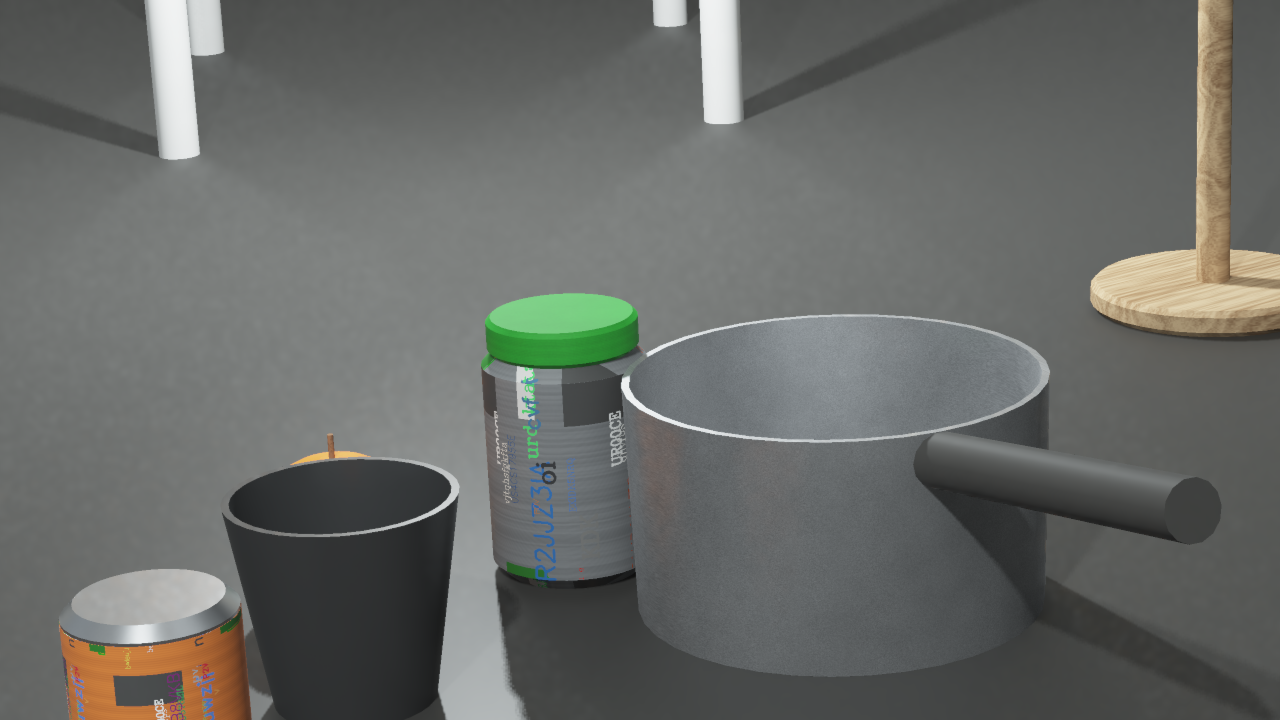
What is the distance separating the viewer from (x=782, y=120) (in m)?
2.071

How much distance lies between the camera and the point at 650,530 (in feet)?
3.809

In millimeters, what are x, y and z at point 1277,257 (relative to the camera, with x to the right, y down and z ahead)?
(348, -56, 1618)

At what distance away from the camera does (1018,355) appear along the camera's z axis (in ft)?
3.959

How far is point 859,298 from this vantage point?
64.13 inches

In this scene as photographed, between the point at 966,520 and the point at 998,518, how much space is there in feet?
0.056

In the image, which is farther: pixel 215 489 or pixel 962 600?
pixel 215 489

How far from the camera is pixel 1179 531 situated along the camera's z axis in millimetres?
952

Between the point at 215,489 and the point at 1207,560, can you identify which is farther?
the point at 215,489

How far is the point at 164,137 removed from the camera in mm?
2039

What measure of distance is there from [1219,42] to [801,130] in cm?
53.6

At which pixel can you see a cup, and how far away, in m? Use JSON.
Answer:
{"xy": [350, 589], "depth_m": 1.076}

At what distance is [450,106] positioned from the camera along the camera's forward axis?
7.112 ft

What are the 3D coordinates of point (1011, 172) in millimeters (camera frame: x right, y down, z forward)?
(237, -120, 1893)

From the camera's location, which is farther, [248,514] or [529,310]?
[529,310]

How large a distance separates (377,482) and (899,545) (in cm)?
20.3

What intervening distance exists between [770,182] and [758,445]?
0.805 m

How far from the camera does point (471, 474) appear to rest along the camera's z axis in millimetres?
1375
